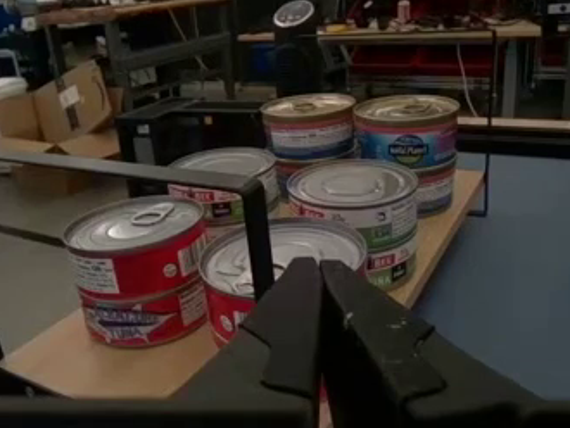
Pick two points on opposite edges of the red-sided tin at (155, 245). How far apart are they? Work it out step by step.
Physical size ≈ 7.6 cm
Edges: (71, 259), (204, 237)
Size in pixels = √((204 − 71)² + (259 − 237)²) = 135 px
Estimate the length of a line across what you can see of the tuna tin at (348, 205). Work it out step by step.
Physical size ≈ 7.8 cm
Edges: (291, 205), (415, 205)
Size in pixels = 415 − 291 = 124 px
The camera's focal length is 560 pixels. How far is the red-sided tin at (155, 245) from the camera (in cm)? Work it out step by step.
Distance from the camera = focal length × physical size ÷ size in pixels = 560 × 7.6 ÷ 135 = 31.5 cm
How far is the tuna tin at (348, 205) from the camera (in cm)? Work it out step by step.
Distance from the camera = focal length × physical size ÷ size in pixels = 560 × 7.8 ÷ 124 = 35.2 cm
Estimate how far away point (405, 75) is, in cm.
363.6
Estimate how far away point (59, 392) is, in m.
0.298
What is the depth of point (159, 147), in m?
2.647
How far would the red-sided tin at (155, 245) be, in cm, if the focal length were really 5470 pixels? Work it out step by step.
Distance from the camera = focal length × physical size ÷ size in pixels = 5470 × 7.6 ÷ 135 = 307.9 cm
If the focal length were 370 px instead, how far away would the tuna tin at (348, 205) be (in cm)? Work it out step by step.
Distance from the camera = focal length × physical size ÷ size in pixels = 370 × 7.8 ÷ 124 = 23.3 cm
